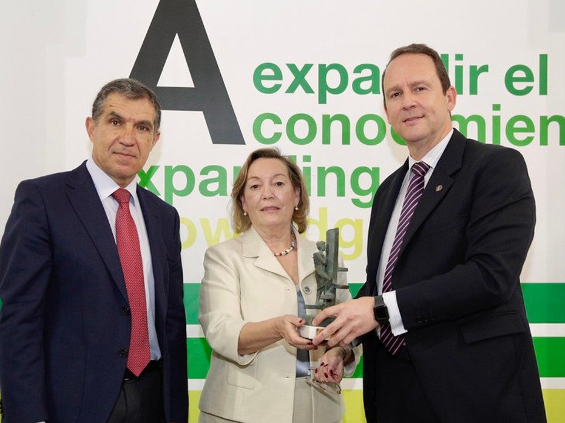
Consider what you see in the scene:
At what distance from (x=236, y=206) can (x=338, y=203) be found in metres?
1.04

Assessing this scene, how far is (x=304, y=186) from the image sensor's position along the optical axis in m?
3.32

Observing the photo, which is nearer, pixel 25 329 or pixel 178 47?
pixel 25 329

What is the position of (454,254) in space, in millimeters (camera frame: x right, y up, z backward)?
(591, -149, -2292)

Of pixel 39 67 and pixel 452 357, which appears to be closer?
pixel 452 357

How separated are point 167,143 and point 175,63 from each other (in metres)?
0.50

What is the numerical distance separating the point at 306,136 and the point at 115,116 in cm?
172

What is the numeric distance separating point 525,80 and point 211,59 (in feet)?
6.55

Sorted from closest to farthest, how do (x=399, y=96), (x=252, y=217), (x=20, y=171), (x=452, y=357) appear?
1. (x=452, y=357)
2. (x=399, y=96)
3. (x=252, y=217)
4. (x=20, y=171)

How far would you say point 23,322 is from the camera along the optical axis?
91.7 inches

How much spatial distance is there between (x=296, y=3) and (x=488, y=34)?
1240mm

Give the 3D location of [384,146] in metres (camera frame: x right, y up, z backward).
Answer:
(0.65, 0.41, -4.22)

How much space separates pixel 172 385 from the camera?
2.90 meters

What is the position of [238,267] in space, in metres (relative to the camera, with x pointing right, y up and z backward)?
(-0.20, -0.26, -3.05)

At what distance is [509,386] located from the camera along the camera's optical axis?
7.16 ft

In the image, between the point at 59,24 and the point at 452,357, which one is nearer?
the point at 452,357

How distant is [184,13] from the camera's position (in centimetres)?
411

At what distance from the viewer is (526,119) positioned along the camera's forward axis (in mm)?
4262

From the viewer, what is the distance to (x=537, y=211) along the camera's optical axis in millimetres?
4248

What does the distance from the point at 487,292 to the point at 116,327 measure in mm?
1327

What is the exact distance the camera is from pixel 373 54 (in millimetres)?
4205

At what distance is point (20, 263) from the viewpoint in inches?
92.2

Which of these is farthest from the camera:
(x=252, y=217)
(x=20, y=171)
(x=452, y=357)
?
(x=20, y=171)
